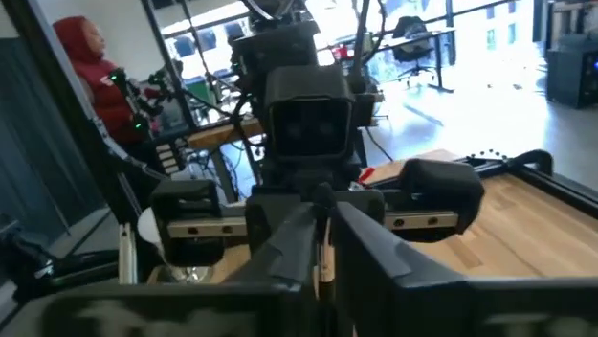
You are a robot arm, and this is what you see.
Operator: between the spot at (466, 19) and the spot at (80, 220) which is further from camera
Robot: the spot at (466, 19)
Operator: between the spot at (205, 125) and the spot at (430, 53) which is further from camera
Robot: the spot at (430, 53)
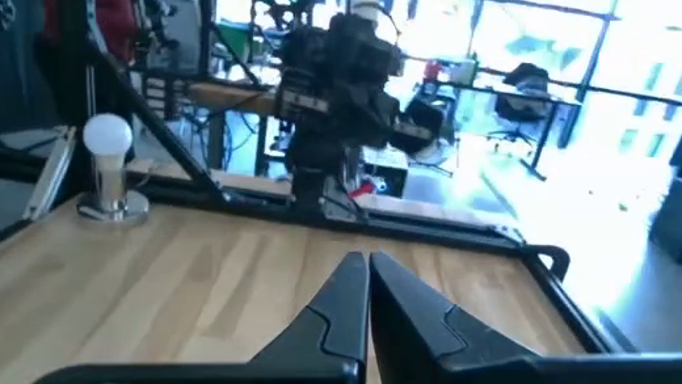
Operator: between the spot at (643, 347) and the spot at (657, 39) which is further from camera
Robot: the spot at (657, 39)
Operator: between the spot at (621, 254) and the spot at (626, 25) which is further from camera
Robot: the spot at (626, 25)
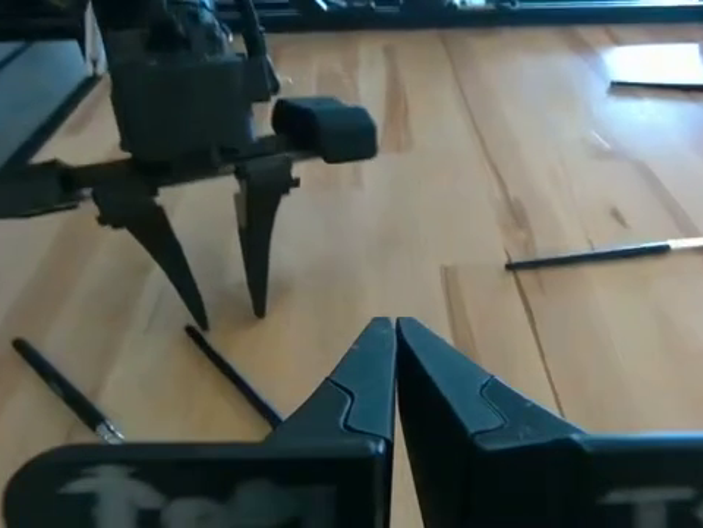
Operator: between the spot at (5, 123) and the spot at (557, 361) which is further from camera
Robot: the spot at (5, 123)
Operator: between the spot at (76, 126) and the spot at (21, 91) which is further from camera
Robot: the spot at (21, 91)
